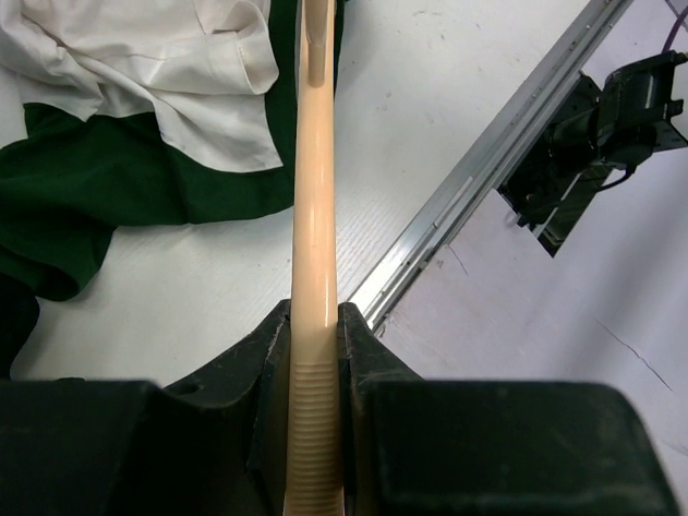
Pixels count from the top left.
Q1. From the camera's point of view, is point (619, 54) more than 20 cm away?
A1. Yep.

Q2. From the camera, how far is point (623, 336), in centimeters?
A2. Around 55.6 cm.

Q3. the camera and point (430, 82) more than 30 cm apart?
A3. Yep.

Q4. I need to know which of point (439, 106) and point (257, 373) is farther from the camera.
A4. Point (439, 106).

